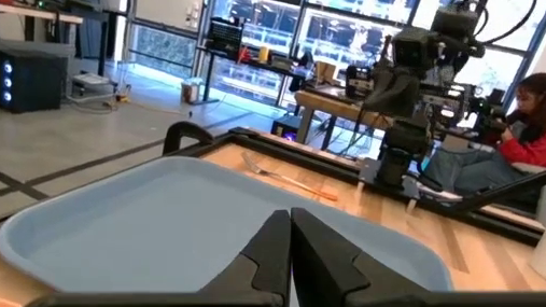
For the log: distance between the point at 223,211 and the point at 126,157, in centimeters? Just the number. 206.5
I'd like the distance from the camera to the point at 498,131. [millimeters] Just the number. 1702
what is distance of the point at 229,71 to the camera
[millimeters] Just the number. 4212
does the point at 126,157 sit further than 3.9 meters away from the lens no
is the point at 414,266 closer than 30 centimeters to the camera no
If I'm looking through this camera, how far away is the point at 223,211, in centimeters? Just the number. 50.2
